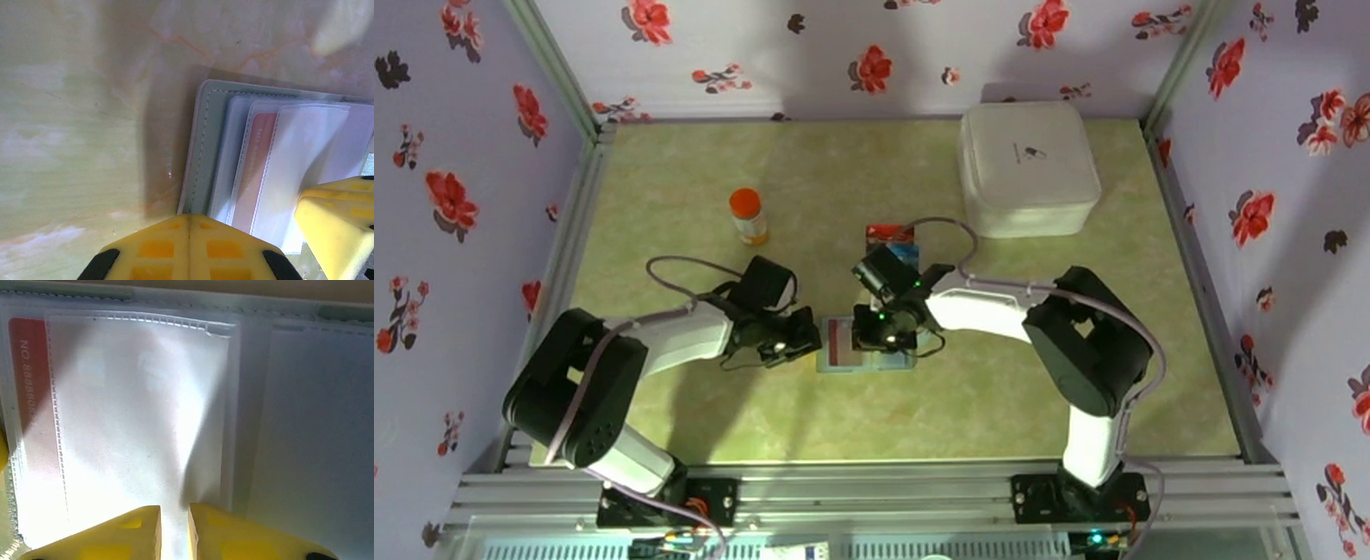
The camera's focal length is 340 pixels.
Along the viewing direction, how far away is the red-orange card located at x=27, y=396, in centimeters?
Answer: 10.4 cm
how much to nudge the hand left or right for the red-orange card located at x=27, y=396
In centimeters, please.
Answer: 4.5 cm to the left
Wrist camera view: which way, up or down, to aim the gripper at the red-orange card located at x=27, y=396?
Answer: up
